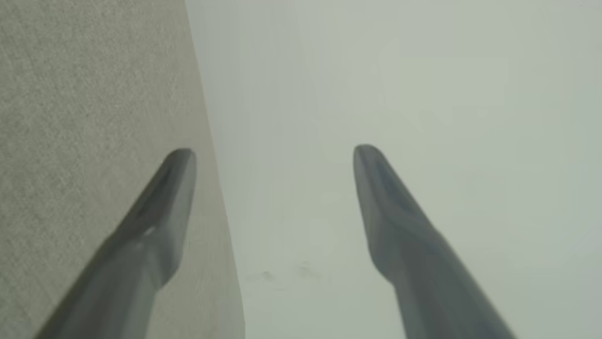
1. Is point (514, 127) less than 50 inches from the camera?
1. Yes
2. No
1. Yes
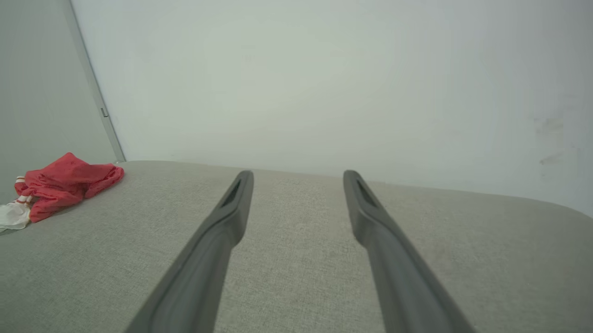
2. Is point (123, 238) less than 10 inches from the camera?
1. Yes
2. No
2. No
